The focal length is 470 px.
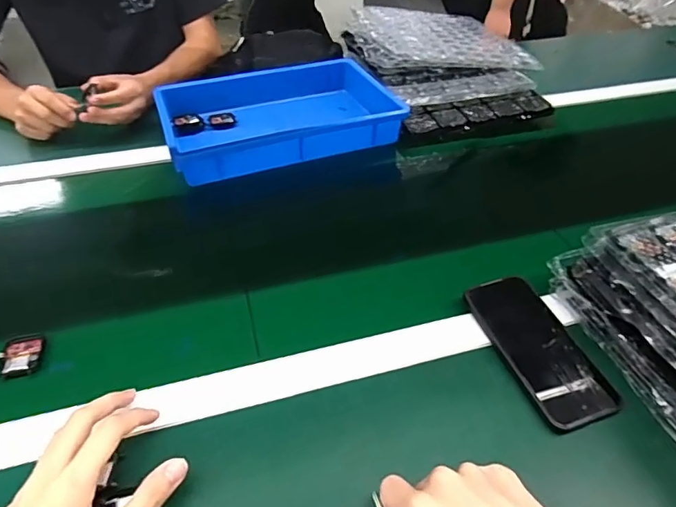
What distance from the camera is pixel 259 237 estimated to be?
1092 millimetres

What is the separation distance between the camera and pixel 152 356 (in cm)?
47.2

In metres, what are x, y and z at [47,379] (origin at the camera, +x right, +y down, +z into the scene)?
(-0.278, 0.119, 0.459)

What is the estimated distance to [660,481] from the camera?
16.35 inches

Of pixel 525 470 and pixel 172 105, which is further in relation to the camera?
pixel 172 105

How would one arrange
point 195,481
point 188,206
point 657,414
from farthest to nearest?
point 188,206, point 657,414, point 195,481

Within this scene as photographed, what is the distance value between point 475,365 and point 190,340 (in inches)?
11.28

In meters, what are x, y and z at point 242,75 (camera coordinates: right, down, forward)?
(-0.174, -0.325, 0.826)

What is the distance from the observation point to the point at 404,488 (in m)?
0.345

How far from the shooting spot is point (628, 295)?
1.464ft

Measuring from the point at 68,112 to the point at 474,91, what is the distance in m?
0.678

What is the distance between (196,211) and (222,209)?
64 millimetres

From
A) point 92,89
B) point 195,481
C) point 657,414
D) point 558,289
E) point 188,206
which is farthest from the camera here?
point 188,206

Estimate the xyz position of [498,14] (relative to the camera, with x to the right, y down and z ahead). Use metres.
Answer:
(0.495, -0.741, 1.396)

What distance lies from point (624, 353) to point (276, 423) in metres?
0.331

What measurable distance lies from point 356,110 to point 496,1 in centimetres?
86.6

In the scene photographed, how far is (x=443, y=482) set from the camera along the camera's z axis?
33.1 cm

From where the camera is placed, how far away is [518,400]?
0.453 meters

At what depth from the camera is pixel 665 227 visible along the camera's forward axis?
0.468 meters

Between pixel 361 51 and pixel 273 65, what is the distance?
7.28 inches

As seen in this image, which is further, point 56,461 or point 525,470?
point 525,470

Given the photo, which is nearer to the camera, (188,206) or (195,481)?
(195,481)

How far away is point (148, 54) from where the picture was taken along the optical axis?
3.193 feet
